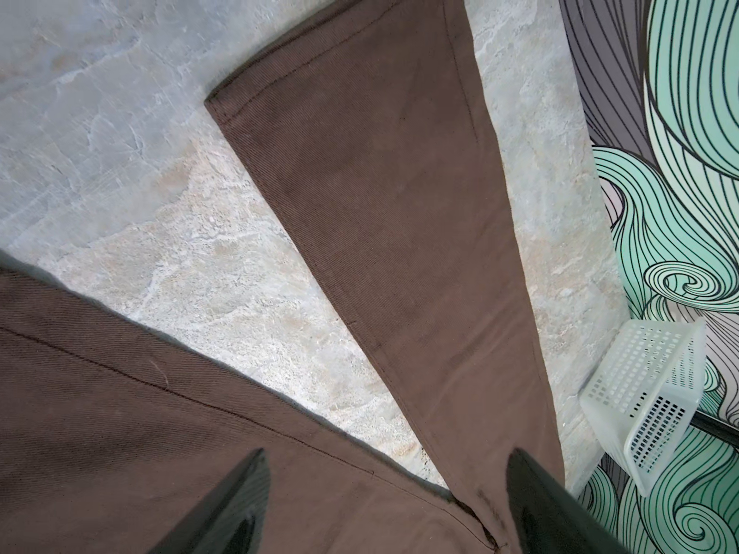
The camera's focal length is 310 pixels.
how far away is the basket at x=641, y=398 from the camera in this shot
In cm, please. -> 47.7
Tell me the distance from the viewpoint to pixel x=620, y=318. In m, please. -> 0.581
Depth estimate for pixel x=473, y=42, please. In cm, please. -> 27.0
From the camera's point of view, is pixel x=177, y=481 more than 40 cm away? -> Nope.
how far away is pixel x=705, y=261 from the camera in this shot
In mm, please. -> 432
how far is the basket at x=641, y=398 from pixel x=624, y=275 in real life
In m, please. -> 0.200
